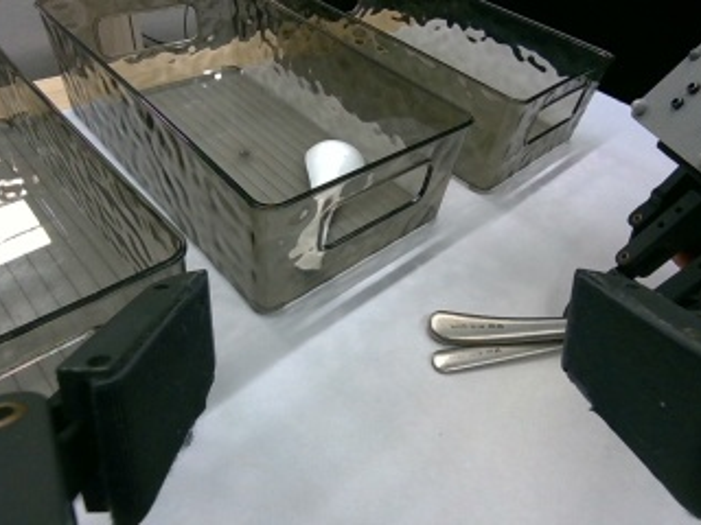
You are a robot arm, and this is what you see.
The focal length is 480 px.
<question>What is the depth value of the point at (277,130)?
1) 0.180 meters
2) 0.377 meters
3) 0.790 meters
4) 0.086 meters</question>
<answer>2</answer>
<question>What is the depth value of the point at (399,261)?
1) 0.298 meters
2) 0.141 meters
3) 0.627 meters
4) 0.067 meters</question>
<answer>1</answer>
<question>What is the depth value of the point at (677,197)?
1) 0.239 meters
2) 0.035 meters
3) 0.125 meters
4) 0.066 meters</question>
<answer>1</answer>
<question>What is the depth value of the point at (366,51)?
1) 0.118 meters
2) 0.372 meters
3) 0.660 meters
4) 0.209 meters</question>
<answer>2</answer>
<question>What is the depth value of the point at (290,171)?
1) 0.636 meters
2) 0.099 meters
3) 0.184 meters
4) 0.342 meters</question>
<answer>4</answer>
<question>What is the depth value of the point at (498,504)?
1) 0.100 meters
2) 0.070 meters
3) 0.142 meters
4) 0.203 meters</question>
<answer>4</answer>
<question>How far into the scene is the point at (53,141), counting from the camera?
1) 0.258 meters
2) 0.109 meters
3) 0.398 meters
4) 0.167 meters</question>
<answer>1</answer>
